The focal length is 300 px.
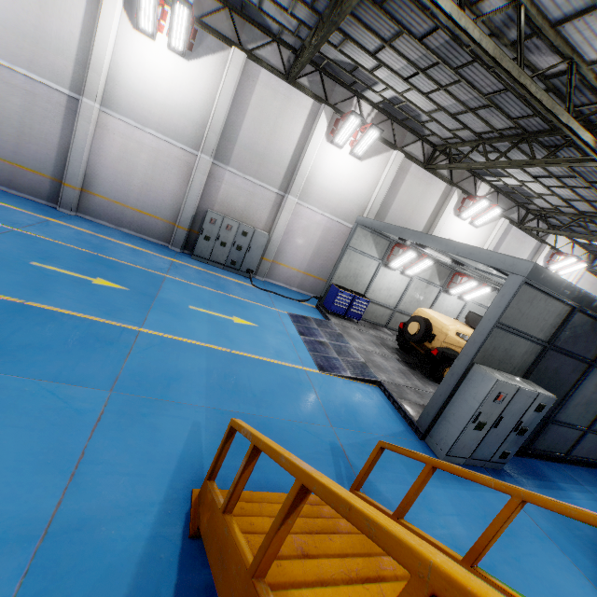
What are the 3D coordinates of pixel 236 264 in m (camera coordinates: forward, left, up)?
(13.45, 2.80, 1.53)

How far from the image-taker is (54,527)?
2.80 meters

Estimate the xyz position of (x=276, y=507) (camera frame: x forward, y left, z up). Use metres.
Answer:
(3.46, 0.25, -2.43)

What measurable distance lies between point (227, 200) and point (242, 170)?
1.42 meters

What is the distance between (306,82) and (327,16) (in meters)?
3.47

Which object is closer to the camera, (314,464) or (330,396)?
(314,464)

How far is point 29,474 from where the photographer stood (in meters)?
3.10

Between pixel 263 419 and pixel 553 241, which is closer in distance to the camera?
pixel 263 419

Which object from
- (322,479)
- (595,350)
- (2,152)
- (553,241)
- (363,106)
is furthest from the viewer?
(553,241)

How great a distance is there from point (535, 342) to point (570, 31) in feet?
21.8

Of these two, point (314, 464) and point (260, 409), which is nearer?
point (314, 464)

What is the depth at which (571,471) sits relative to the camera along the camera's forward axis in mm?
8906

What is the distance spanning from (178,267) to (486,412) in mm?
10347

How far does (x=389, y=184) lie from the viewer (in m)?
14.4

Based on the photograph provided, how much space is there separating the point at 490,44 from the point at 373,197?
27.4 feet

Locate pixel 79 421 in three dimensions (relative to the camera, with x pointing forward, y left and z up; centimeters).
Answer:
(388, 284, -159)

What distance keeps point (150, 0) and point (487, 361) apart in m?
14.3

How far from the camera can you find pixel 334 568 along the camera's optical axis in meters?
2.50

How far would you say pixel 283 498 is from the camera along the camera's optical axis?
384 centimetres

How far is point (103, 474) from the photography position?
11.2 feet

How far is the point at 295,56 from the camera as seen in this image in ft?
38.5

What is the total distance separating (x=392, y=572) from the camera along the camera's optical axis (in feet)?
8.80

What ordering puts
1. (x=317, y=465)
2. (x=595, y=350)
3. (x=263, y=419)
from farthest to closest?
(x=595, y=350), (x=263, y=419), (x=317, y=465)
